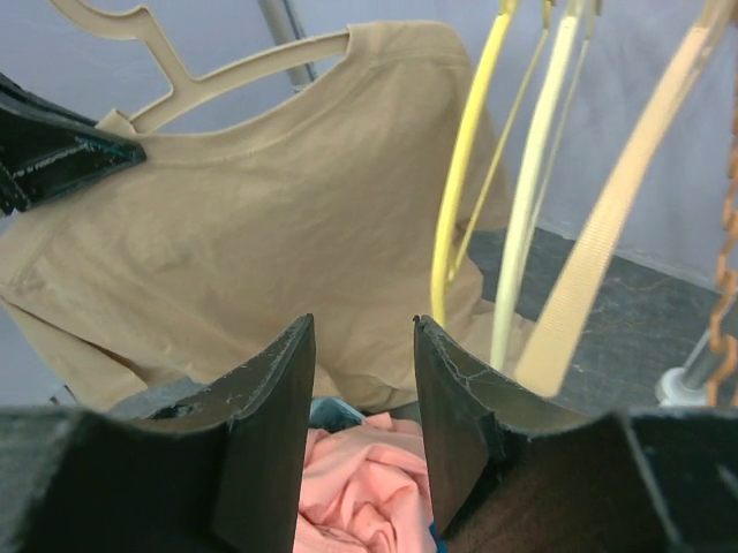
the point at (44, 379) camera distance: 782 mm
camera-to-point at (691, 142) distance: 527 mm
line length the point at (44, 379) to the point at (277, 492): 901 mm
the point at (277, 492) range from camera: 84 mm
